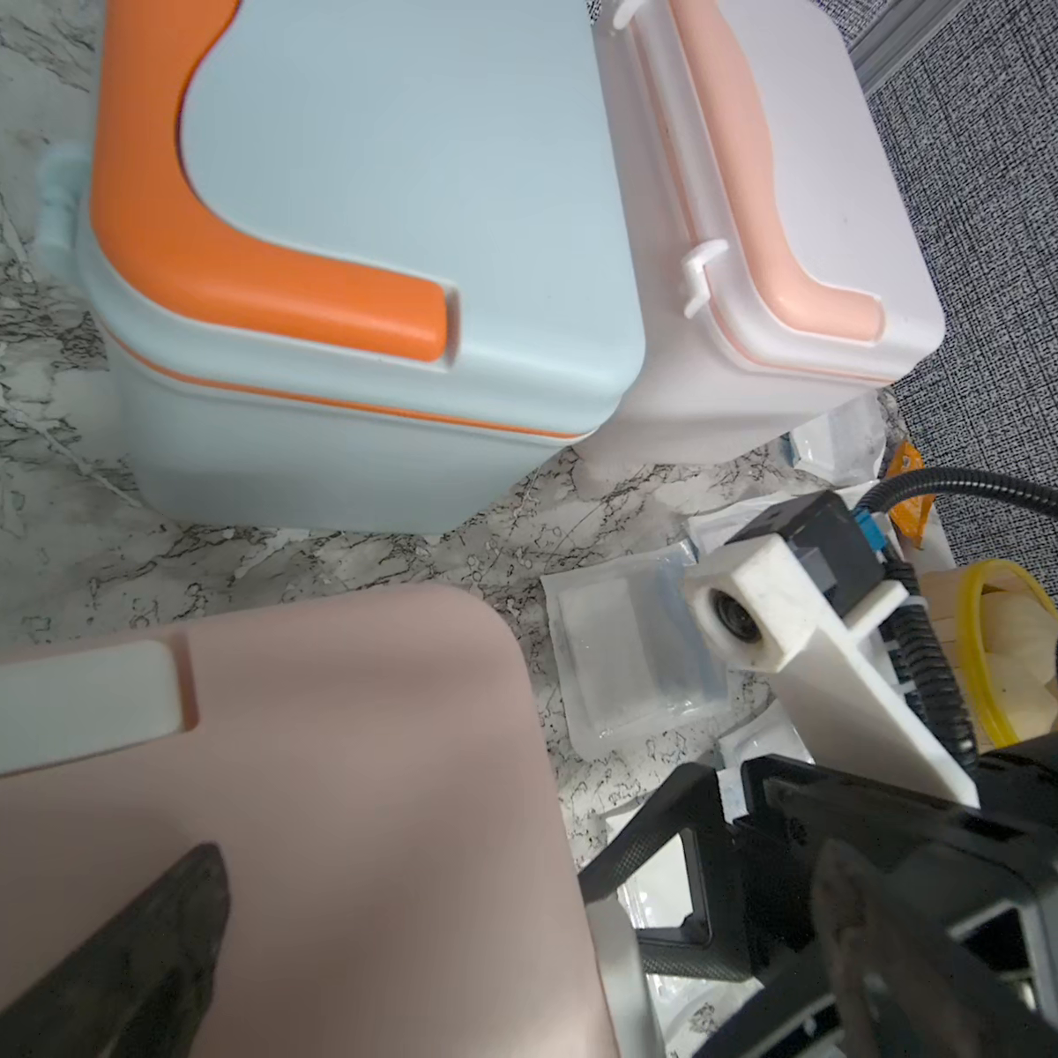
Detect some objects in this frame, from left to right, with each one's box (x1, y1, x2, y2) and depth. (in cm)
- white plastic box: [40, 0, 644, 533]; 14.0 cm
- white plastic box: [577, 0, 944, 468]; 24.1 cm
- orange packet: [885, 440, 934, 549]; 51.7 cm

